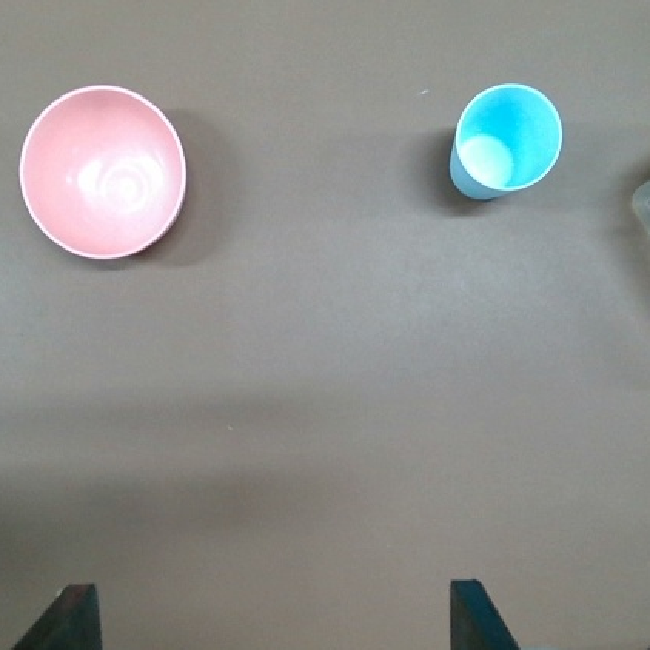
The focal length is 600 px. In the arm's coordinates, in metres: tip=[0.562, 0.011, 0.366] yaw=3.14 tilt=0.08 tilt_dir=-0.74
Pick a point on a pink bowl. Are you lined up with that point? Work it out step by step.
Pink bowl: at (105, 168)
Where the gripper would land: (324, 412)
Error right in the picture ≈ -0.183 m
Error up in the picture ≈ 0.213 m
Picture right, in the arm's axes = (cos(yaw), sin(yaw)) = (cos(3.14), sin(3.14)) = (-1.000, 0.002)
Picture up, in the arm's axes = (-sin(yaw), cos(yaw)) = (-0.002, -1.000)
Move = error right × picture right + error up × picture up = -0.183 × (-1.000, 0.002) + 0.213 × (-0.002, -1.000) = (0.183, -0.213) m
Goal = tip + move = (0.562, 0.011) + (0.183, -0.213) = (0.745, -0.202) m
Length of the move = √(0.183² + (-0.213)²) = 0.281 m
Lined up (within 0.02 m)? 0.281 ≥ 0.02, so no
